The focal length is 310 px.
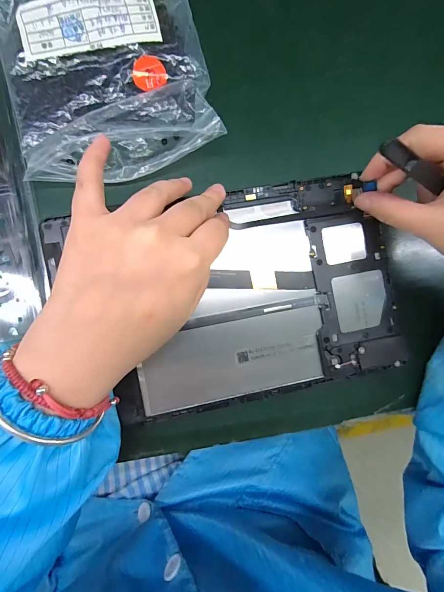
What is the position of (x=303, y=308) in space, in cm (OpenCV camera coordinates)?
(6.0, 0.9, 23.0)

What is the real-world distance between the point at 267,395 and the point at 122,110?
22.2 cm

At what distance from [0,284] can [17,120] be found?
120 millimetres

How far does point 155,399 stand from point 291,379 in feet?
0.316

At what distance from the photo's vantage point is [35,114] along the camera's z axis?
0.228m

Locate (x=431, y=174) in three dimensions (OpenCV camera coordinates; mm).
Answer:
(122, -71, 183)

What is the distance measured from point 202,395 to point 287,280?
102mm

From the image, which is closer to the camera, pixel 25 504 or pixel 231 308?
pixel 25 504

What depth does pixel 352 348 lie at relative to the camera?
0.761 feet

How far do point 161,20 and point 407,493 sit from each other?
0.435 meters

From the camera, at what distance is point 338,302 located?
9.18 inches

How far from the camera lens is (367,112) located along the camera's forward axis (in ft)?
0.842

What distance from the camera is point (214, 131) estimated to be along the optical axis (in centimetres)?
22.0

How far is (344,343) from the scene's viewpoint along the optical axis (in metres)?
0.231

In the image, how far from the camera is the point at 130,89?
237 mm

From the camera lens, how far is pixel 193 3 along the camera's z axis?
0.788ft

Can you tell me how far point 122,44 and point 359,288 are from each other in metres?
0.250

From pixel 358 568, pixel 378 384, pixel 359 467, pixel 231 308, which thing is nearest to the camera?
pixel 231 308

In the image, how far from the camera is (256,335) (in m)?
0.225

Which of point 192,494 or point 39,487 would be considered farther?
point 192,494

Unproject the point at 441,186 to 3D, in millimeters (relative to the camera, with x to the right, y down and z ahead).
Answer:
(130, -65, 186)

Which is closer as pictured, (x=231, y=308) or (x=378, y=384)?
(x=231, y=308)

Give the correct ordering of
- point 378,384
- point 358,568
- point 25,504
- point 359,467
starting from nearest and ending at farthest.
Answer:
point 25,504, point 378,384, point 358,568, point 359,467
